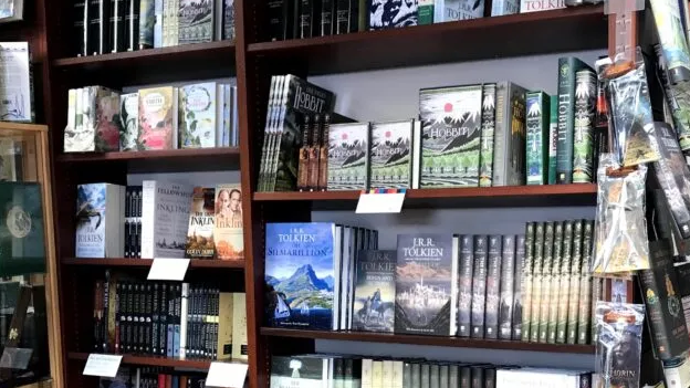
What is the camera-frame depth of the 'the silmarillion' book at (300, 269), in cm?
241.8
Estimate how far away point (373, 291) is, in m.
2.39
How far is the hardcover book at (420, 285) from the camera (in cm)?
228.9
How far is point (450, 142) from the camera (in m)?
2.18
